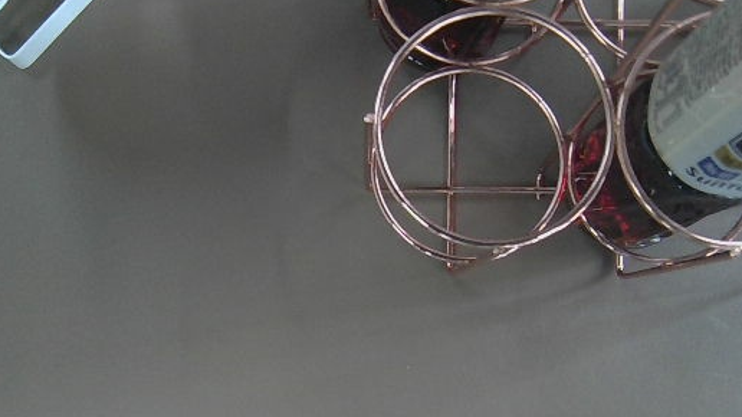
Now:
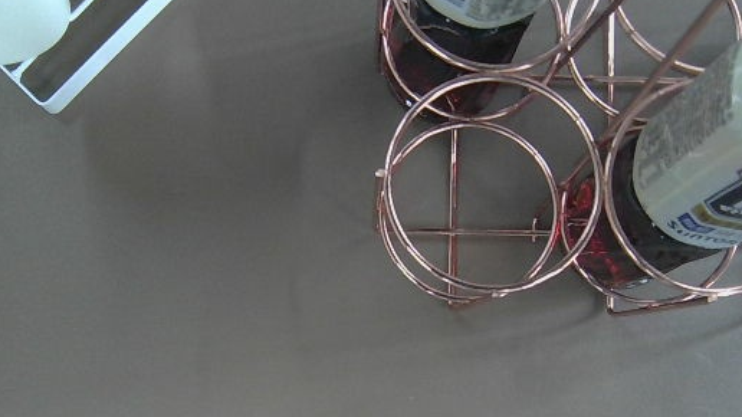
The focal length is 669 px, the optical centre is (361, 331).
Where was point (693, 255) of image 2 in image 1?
[711, 208]
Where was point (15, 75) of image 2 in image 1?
out of view
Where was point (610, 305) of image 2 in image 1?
[619, 266]
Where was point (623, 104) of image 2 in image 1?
[635, 42]
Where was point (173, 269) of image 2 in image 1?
[153, 234]
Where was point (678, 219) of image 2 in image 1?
[698, 164]
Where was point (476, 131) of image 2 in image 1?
[476, 79]
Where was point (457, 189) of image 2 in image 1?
[456, 143]
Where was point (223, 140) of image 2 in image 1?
[204, 94]
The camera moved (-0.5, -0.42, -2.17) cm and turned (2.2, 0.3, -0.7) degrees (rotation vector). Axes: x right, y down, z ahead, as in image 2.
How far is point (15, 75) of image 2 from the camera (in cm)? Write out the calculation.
Match in image 1: out of view, so can't triangulate
Depth ≈ 37.1 cm
